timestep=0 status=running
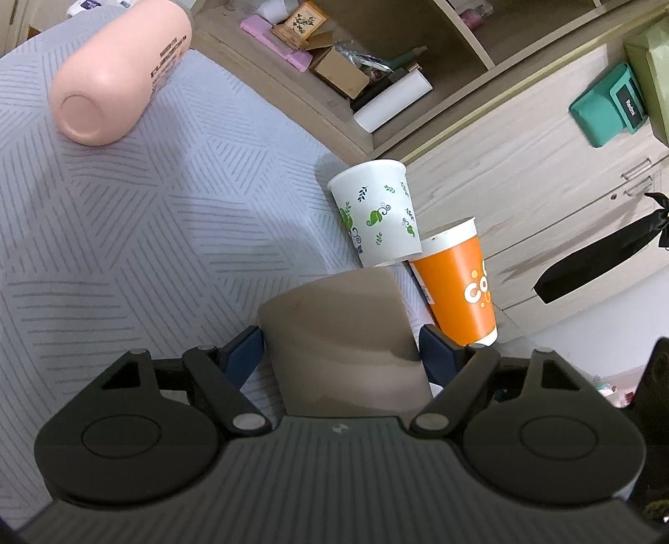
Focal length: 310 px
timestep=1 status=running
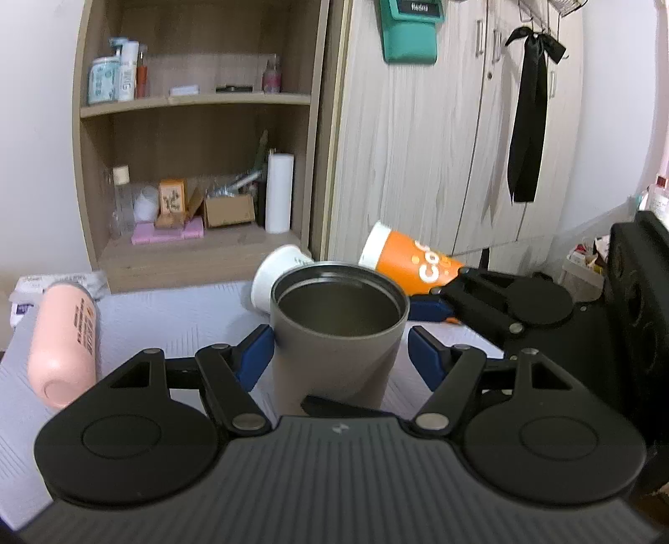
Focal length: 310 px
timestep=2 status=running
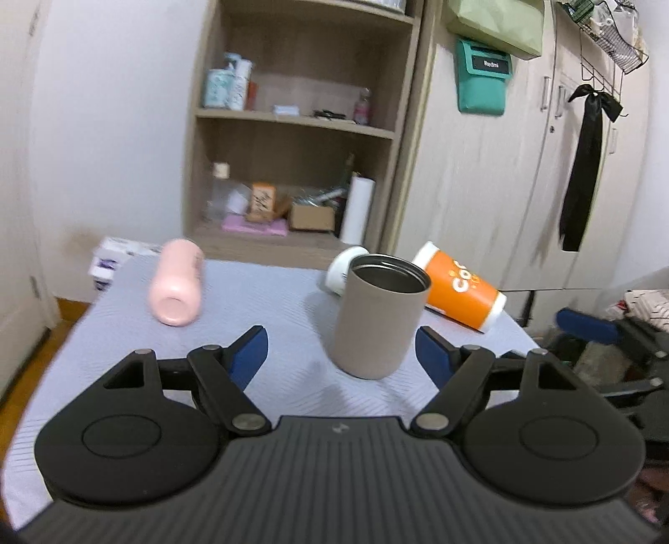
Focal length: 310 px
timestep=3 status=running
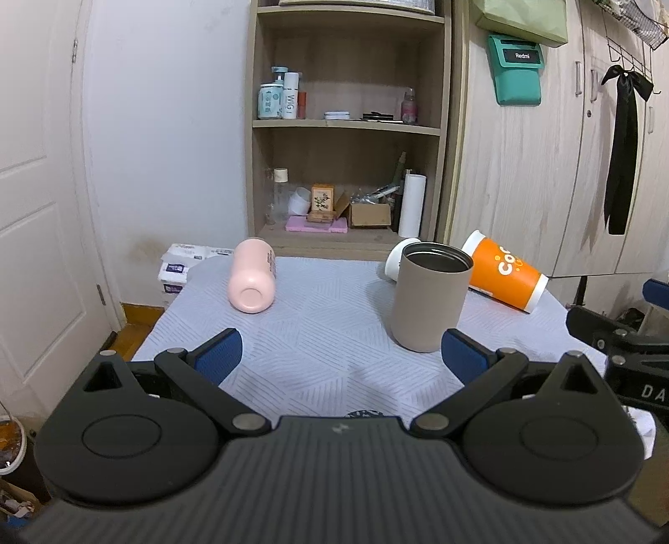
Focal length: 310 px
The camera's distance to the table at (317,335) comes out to 34.2 cm.
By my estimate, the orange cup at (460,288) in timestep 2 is 38.3 cm from the camera.
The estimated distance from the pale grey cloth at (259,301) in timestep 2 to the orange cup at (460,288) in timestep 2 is 25.5 cm.
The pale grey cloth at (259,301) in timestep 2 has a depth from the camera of 37.1 cm.
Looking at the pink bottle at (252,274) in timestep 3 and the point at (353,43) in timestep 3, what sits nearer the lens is the pink bottle at (252,274) in timestep 3.
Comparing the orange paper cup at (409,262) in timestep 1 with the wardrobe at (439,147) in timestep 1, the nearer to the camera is the orange paper cup.
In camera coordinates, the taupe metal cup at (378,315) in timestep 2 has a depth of 25.0 cm.
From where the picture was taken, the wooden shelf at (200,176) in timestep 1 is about 77.5 cm away.
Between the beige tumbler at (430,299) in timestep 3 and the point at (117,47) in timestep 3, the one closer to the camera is the beige tumbler at (430,299) in timestep 3.
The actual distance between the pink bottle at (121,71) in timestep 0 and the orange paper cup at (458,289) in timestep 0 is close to 31.7 cm.
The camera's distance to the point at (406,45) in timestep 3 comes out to 81.8 cm.
